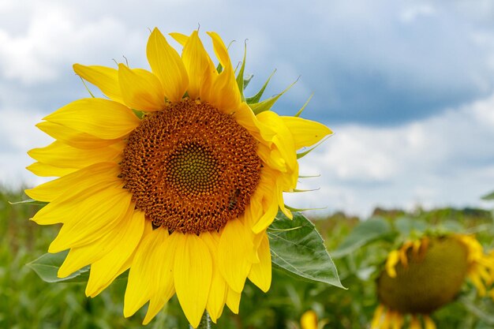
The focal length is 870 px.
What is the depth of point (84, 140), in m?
0.62
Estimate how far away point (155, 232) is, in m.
0.64
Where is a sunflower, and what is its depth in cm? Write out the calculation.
Position in the image: (170, 180)
Endpoints: (130, 315), (211, 33)
Size in pixels = sqrt((211 - 130)^2 + (315 - 33)^2) = 293 px
True size ≈ 21.1 cm
Distance from the camera = focal length * true size / size in pixels = 870 * 21.1 / 293 = 62.7 cm
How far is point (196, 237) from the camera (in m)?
0.64
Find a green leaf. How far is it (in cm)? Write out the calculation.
Position in the image: (301, 250)
Endpoints: (274, 221), (340, 287)
Size in pixels = sqrt((340 - 274)^2 + (287 - 221)^2) = 93 px
True size ≈ 6.4 cm
Distance from the camera = focal length * true size / size in pixels = 870 * 6.4 / 93 = 59.9 cm
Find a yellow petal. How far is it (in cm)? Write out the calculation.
Position in the image: (96, 117)
Endpoints: (44, 117), (140, 122)
Size in pixels = sqrt((140 - 44)^2 + (122 - 117)^2) = 96 px
True size ≈ 6.7 cm
Distance from the camera = focal length * true size / size in pixels = 870 * 6.7 / 96 = 60.7 cm
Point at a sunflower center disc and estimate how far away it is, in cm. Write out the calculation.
Position in the image: (190, 168)
Endpoints: (124, 155), (258, 181)
Size in pixels = sqrt((258 - 124)^2 + (181 - 155)^2) = 136 px
True size ≈ 10.0 cm
Distance from the camera = focal length * true size / size in pixels = 870 * 10.0 / 136 = 64.0 cm
